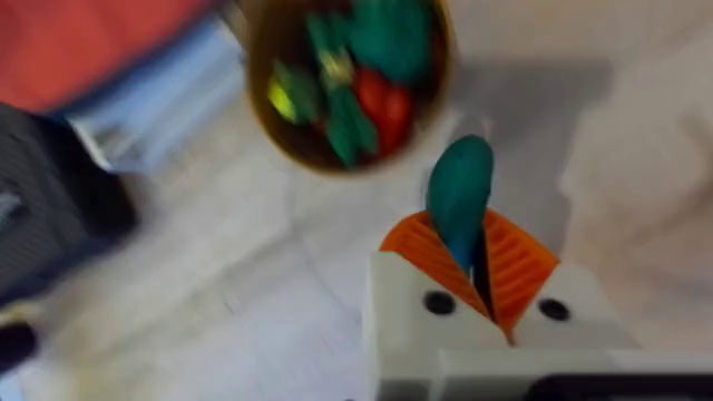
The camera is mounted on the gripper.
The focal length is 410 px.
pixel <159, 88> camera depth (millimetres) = 371
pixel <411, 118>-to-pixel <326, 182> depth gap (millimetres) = 82
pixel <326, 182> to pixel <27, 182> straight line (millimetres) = 301
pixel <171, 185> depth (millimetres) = 428
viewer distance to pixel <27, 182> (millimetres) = 404
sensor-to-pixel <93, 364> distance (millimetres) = 498
